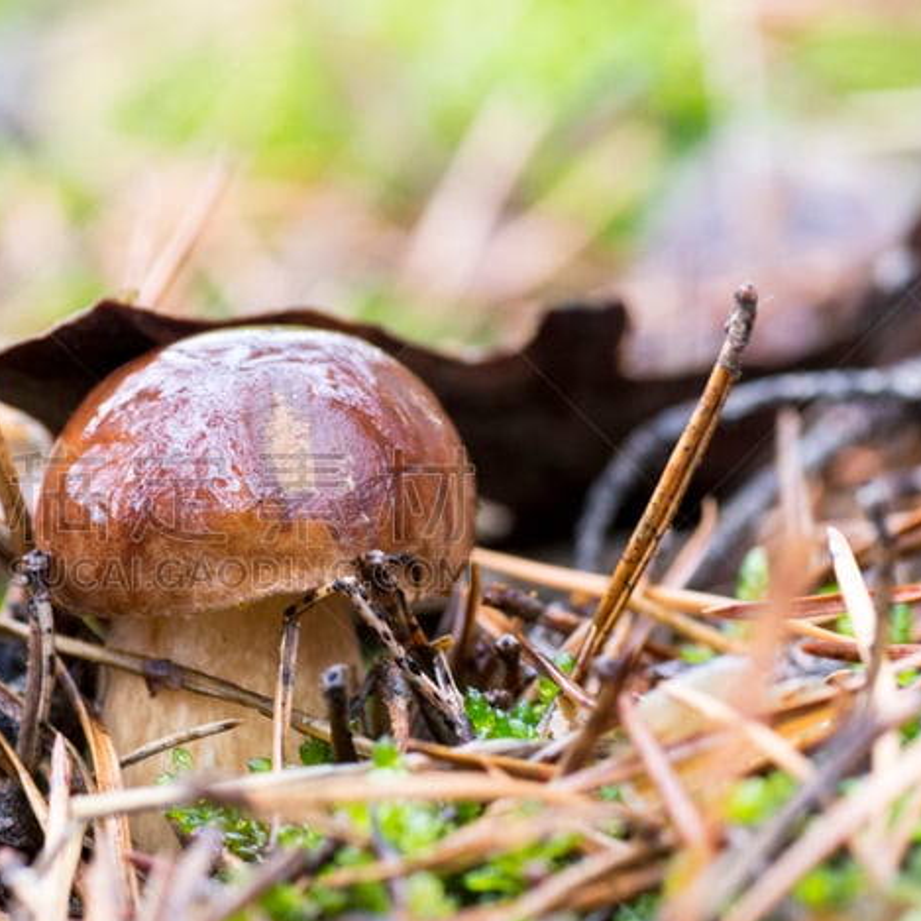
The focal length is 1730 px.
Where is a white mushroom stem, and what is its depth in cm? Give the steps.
Location: (224, 660)
Opposite edges: (108, 733), (352, 617)
Span in the image = sqrt((352 - 108)**2 + (733 - 617)**2) = 270 px
True span ~ 2.9 cm
Distance from the camera = focal length * true span / span in the image = 1730 * 2.9 / 270 = 18.6 cm
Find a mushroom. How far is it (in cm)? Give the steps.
Location: (244, 515)
Opposite edges: (103, 684), (409, 374)
Span in the image = sqrt((409 - 103)**2 + (684 - 374)**2) = 436 px
True span ~ 4.3 cm
Distance from the camera = focal length * true span / span in the image = 1730 * 4.3 / 436 = 17.1 cm
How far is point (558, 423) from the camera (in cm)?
24.0
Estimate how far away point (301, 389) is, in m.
0.170
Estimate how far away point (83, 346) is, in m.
0.191
